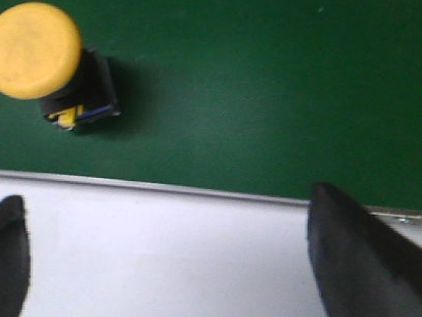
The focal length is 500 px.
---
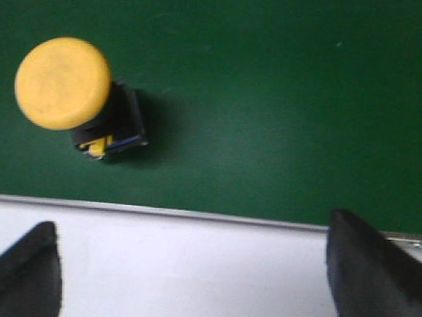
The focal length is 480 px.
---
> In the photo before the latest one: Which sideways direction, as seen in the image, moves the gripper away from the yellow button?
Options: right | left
right
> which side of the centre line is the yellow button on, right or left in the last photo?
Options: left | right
left
